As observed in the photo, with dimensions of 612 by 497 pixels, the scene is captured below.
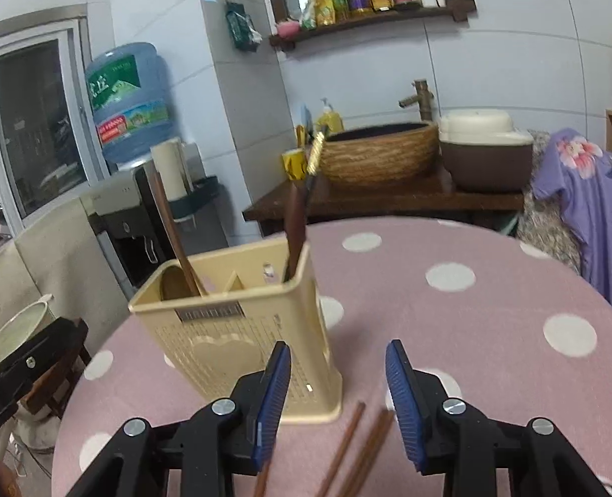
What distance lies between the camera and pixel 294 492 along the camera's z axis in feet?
0.618

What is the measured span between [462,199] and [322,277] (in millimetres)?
411

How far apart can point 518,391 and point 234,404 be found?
263 mm

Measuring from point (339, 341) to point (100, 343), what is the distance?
1.007 metres

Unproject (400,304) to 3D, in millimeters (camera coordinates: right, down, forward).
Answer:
(119, 70, 368)

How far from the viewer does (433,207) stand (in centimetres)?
68.4

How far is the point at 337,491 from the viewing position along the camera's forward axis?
182 millimetres

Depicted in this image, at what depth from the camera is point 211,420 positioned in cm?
6.9

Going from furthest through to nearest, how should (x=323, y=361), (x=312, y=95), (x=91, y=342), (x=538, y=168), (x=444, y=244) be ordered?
(x=312, y=95), (x=91, y=342), (x=538, y=168), (x=444, y=244), (x=323, y=361)

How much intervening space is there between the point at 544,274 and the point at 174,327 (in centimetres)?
44.6

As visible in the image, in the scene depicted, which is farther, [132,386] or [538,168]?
[538,168]

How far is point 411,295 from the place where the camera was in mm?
380

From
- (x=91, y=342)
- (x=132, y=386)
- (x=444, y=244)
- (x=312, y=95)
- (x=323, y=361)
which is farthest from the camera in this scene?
(x=312, y=95)

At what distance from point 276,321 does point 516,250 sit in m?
0.409

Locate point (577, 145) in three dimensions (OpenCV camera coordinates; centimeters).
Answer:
(62.5, -26.4, 47.8)

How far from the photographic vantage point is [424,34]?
32.77 inches

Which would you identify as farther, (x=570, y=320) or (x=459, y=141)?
(x=459, y=141)

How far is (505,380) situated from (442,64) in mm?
1055

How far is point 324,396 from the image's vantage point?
0.772 ft

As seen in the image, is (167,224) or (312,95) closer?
(167,224)

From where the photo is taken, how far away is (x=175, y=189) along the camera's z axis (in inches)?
31.68

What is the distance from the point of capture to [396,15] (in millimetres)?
778

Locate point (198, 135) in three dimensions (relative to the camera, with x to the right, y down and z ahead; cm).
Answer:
(-36.9, -38.2, 94.1)
